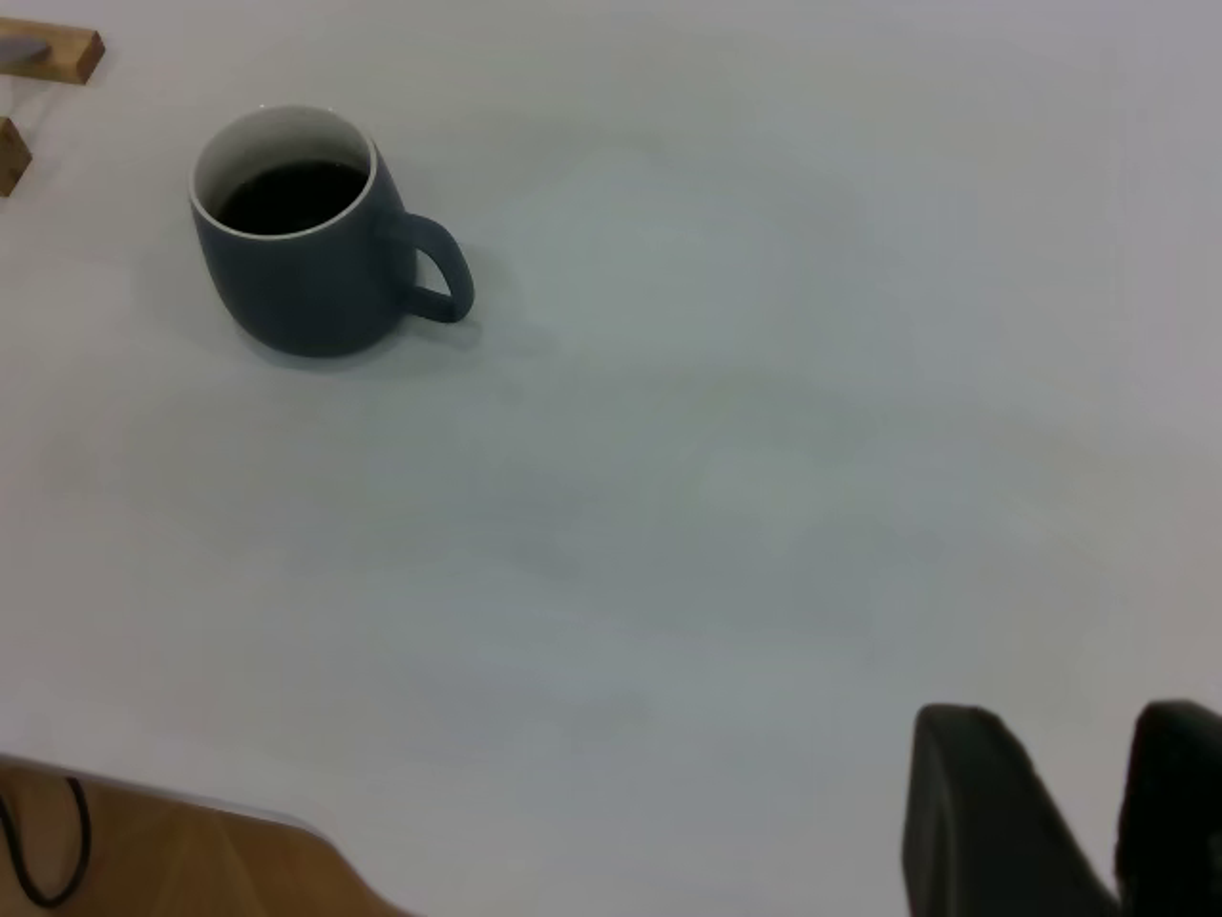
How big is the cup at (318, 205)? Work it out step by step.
Physical size ≈ 11.5 cm
Edge pixels: (289, 107), (362, 349)
Size in pixels = √((362 - 289)² + (349 - 107)²) = 253 px
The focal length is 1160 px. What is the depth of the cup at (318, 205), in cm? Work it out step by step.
Distance from the camera = focal length × physical size / size in pixels = 1160 × 11.5 / 253 = 52.7 cm
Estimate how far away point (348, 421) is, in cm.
55.1
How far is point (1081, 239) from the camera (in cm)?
61.6
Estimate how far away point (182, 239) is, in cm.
60.3
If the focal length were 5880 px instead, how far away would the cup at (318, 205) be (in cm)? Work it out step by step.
Distance from the camera = focal length × physical size / size in pixels = 5880 × 11.5 / 253 = 267.3 cm
